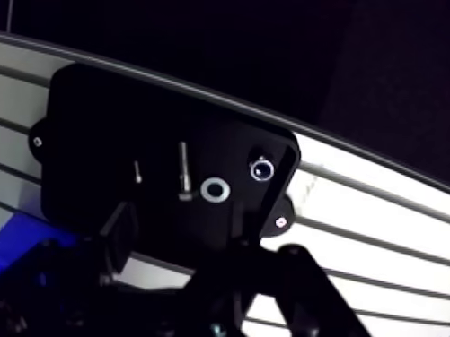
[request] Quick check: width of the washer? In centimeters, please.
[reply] 2.5 cm
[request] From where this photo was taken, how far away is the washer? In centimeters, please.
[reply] 28.1 cm
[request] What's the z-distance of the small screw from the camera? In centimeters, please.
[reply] 27.0 cm
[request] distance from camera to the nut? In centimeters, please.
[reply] 26.4 cm
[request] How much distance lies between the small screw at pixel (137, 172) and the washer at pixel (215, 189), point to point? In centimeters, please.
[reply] 6.5 cm
